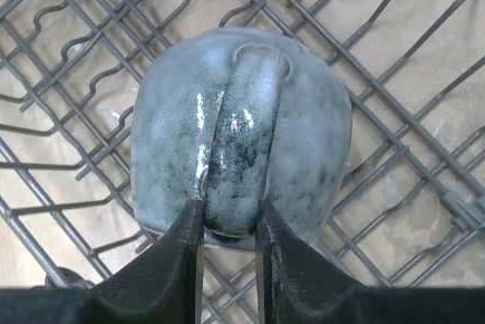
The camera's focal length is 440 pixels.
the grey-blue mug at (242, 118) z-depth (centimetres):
14.3
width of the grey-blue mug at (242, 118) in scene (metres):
0.084
